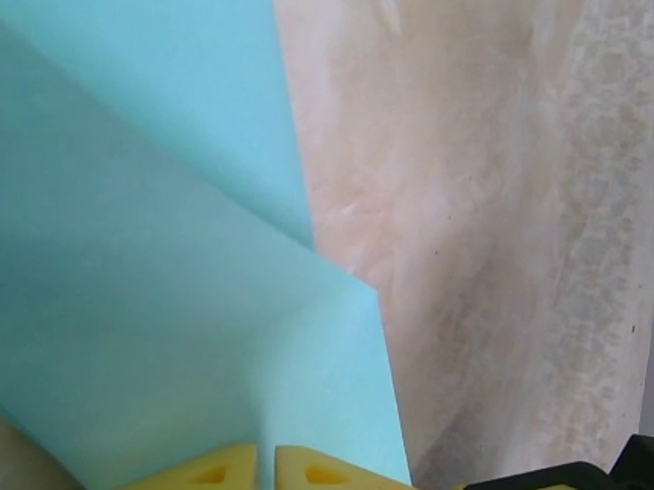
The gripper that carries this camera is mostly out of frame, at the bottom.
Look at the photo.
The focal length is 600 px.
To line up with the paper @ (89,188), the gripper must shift left.
